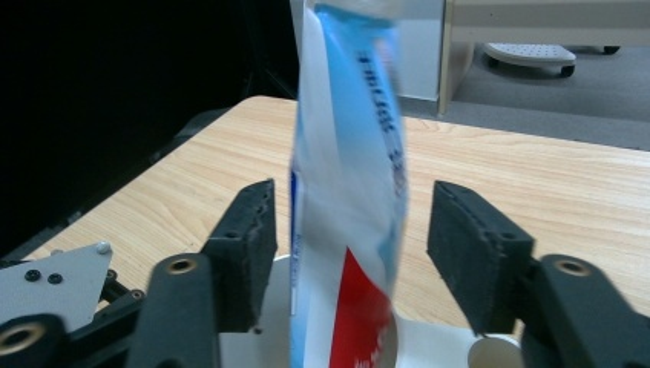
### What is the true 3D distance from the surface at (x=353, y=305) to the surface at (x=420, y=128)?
31 cm

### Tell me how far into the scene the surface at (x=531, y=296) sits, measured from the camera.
7 cm

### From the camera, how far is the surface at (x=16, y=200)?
109 cm

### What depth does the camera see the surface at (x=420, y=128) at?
38 cm

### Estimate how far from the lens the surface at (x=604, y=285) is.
6 cm

